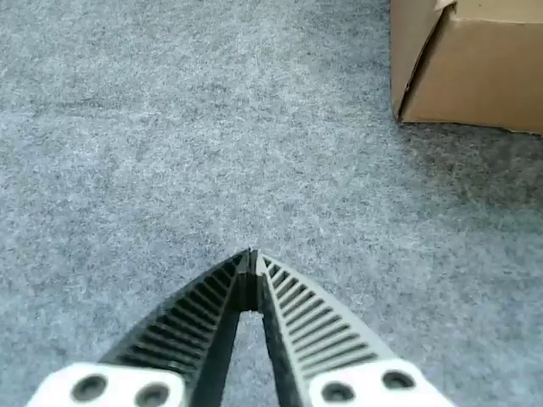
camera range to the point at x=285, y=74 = 190 mm
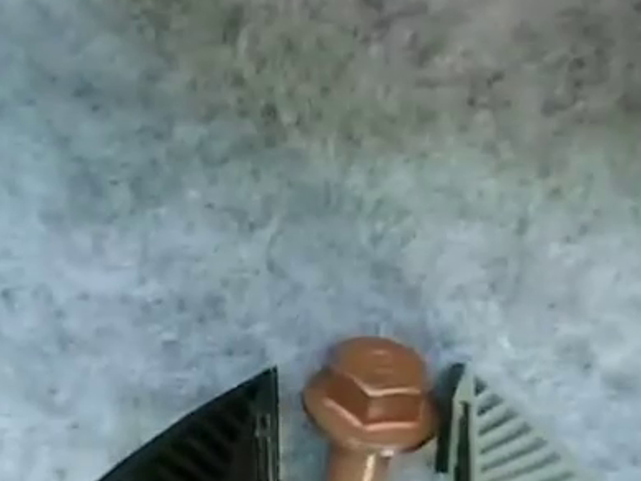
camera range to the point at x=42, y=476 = 121 mm
